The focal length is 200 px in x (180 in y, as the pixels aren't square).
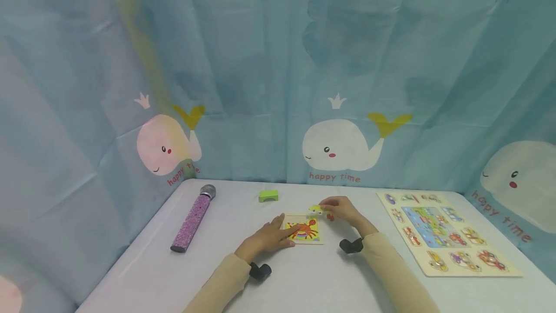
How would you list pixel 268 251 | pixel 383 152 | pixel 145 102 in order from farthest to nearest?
pixel 383 152, pixel 145 102, pixel 268 251

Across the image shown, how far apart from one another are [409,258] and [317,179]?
0.355 meters

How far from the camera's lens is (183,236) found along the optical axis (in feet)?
1.662

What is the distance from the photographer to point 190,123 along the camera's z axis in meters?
0.633

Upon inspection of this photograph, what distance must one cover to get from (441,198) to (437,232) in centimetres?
19.3

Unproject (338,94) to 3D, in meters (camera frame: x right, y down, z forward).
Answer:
(0.152, -0.191, 0.556)

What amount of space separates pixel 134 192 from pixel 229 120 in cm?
33.1

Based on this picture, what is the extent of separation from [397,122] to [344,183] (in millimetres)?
290

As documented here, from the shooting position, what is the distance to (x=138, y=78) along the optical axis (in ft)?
1.712

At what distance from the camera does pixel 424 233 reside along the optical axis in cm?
55.9

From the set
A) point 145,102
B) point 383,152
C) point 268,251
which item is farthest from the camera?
point 383,152

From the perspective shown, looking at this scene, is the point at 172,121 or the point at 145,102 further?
the point at 172,121

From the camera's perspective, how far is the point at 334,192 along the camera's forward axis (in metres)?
0.713

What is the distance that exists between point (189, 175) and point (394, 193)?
2.485 ft

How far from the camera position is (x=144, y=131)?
56.9 centimetres

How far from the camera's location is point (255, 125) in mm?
627

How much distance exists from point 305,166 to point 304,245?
284 mm

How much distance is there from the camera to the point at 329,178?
2.398ft

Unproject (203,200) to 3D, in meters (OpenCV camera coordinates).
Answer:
(-0.244, 0.151, 0.619)

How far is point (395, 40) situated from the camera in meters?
0.462

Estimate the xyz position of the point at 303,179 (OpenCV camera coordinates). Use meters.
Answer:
(0.075, 0.095, 0.747)

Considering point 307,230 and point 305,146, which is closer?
point 307,230

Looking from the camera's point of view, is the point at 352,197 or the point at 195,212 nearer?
the point at 195,212
